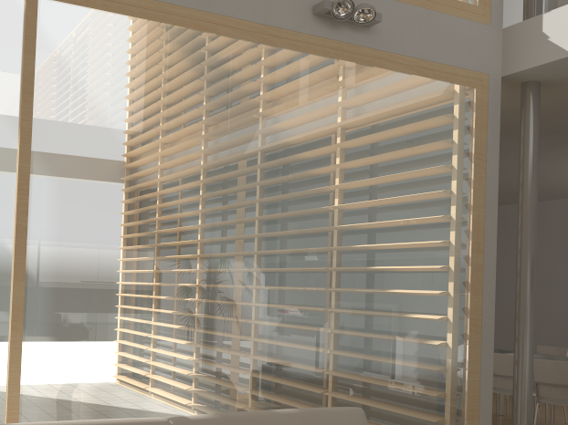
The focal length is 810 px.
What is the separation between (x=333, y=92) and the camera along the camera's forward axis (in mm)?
4414

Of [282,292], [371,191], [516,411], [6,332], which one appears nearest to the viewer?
[6,332]

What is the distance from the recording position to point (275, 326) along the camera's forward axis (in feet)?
13.6

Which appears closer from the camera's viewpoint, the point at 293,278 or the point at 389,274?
the point at 293,278

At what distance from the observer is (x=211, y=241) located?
4.03 metres

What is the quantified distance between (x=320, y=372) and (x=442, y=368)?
32.5 inches

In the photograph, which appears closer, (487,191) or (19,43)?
(19,43)

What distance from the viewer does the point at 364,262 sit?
4.43m

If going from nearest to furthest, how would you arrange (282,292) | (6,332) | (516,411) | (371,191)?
1. (6,332)
2. (282,292)
3. (371,191)
4. (516,411)

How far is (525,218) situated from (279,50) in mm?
1879

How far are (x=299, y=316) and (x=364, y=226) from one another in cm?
63

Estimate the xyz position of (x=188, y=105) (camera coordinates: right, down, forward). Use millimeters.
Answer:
(-461, -519, 4023)

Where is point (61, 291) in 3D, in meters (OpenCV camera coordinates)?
(-0.99, 0.36, 3.68)

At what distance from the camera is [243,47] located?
13.7ft

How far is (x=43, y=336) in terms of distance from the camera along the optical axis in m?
3.63

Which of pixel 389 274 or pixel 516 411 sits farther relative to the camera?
pixel 516 411

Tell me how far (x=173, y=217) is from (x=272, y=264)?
22.9 inches

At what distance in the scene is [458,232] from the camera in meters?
4.75

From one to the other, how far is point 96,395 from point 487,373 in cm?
235

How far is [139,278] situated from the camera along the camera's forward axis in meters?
3.85

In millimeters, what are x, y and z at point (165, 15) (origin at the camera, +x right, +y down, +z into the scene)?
(-562, -944, 4000)

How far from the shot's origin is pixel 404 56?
4.64 meters

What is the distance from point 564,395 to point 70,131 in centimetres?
488
